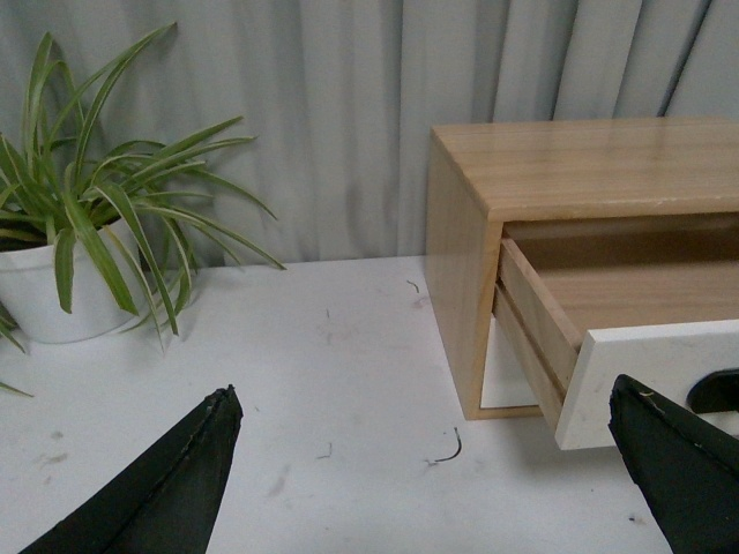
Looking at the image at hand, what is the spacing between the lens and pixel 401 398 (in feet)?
1.505

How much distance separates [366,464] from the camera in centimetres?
39.4

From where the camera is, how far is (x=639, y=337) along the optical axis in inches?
8.10

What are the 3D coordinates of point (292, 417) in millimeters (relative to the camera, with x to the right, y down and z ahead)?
(-74, 129, 445)

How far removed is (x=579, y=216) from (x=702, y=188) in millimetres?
102

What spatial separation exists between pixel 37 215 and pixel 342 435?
41.6 cm

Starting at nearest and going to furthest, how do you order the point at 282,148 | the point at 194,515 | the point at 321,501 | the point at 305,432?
the point at 194,515 < the point at 321,501 < the point at 305,432 < the point at 282,148

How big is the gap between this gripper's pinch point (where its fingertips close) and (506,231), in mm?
267

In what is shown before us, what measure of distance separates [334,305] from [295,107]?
258 millimetres

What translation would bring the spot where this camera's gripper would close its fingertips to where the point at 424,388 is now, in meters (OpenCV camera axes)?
(0.047, 0.085, 0.368)

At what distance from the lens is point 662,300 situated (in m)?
0.364

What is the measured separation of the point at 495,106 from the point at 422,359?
0.334 m

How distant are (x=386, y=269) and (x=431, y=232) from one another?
0.420 ft

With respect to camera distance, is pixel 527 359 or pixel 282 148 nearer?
pixel 527 359

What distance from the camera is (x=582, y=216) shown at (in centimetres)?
31.7

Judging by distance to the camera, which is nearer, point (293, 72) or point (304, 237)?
point (293, 72)

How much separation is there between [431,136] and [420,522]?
0.395 m

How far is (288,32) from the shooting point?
1.786ft

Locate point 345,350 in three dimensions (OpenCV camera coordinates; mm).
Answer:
(-27, 76, 529)

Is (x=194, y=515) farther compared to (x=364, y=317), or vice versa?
(x=364, y=317)

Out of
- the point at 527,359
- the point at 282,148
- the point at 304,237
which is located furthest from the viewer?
the point at 304,237

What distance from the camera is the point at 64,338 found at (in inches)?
21.40

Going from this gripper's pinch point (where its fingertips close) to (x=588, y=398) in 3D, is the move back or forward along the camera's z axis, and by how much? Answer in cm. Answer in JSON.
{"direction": "forward", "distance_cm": 12.4}

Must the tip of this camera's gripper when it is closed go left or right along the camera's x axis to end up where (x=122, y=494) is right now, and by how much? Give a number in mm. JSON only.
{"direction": "left", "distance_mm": 46}

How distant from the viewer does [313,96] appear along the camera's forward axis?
569 mm

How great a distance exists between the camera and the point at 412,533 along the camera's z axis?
340 millimetres

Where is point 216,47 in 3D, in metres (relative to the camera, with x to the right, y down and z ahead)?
(-0.178, -0.275, 0.533)
